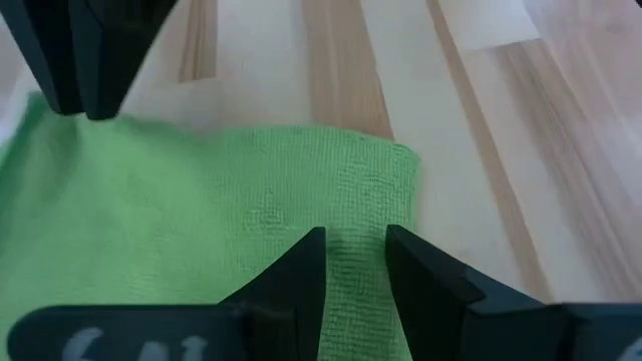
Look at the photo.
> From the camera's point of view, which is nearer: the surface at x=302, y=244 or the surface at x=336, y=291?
surface at x=302, y=244
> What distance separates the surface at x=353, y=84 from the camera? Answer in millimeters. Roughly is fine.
182
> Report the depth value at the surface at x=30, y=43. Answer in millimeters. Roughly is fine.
112
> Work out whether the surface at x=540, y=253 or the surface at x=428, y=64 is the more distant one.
surface at x=428, y=64
